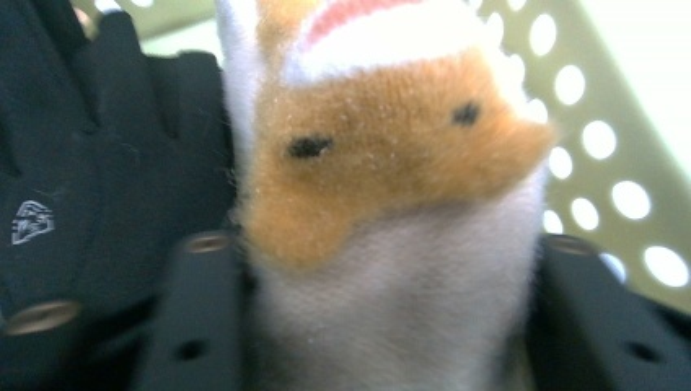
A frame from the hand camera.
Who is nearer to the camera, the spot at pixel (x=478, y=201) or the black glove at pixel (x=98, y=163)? It's the spot at pixel (x=478, y=201).
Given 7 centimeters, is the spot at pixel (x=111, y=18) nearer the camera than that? no
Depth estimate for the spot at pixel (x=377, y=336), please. Estimated at 6.9 centimeters.
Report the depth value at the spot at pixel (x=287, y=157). The spot at pixel (x=287, y=157) sits about 6.4 centimeters away.
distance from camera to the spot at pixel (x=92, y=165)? About 11.5 centimeters.
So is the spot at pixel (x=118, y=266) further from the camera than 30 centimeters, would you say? no
